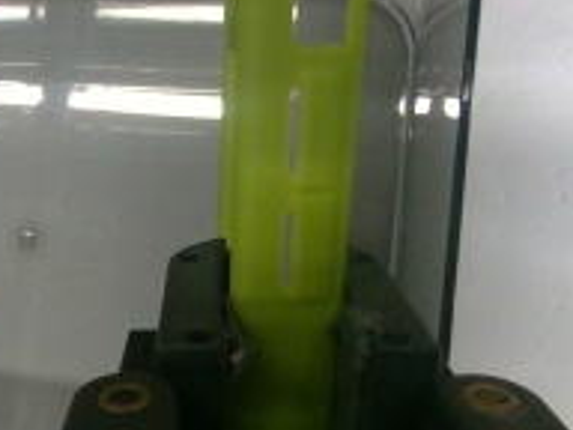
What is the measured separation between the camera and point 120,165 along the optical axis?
0.653 ft

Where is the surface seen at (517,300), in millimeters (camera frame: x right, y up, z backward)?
(62, -23, -184)

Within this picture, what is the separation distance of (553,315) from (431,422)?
0.396 feet

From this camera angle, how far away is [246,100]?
8.0 centimetres

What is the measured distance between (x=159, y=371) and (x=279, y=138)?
32 millimetres

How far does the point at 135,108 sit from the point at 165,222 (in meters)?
0.04

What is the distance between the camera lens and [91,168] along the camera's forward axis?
0.656ft

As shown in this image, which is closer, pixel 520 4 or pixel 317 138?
pixel 317 138

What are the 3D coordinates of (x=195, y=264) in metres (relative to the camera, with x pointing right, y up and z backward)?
(-0.015, -0.008, -0.103)

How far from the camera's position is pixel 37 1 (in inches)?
8.24

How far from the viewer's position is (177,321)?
0.265 feet

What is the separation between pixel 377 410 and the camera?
78mm

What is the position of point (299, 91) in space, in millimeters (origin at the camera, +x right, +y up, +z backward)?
(1, 15, -80)

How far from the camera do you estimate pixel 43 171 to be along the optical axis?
201 mm

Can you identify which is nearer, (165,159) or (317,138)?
(317,138)

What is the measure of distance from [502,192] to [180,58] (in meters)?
0.10

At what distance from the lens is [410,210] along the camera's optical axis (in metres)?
0.19

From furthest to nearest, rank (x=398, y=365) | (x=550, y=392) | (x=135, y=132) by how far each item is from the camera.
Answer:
(x=135, y=132)
(x=550, y=392)
(x=398, y=365)

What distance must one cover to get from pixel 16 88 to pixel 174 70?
0.05 meters

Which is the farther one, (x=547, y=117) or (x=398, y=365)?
(x=547, y=117)

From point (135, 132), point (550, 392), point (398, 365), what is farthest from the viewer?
point (135, 132)

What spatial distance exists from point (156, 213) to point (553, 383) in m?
0.12

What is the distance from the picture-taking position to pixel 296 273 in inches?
3.39
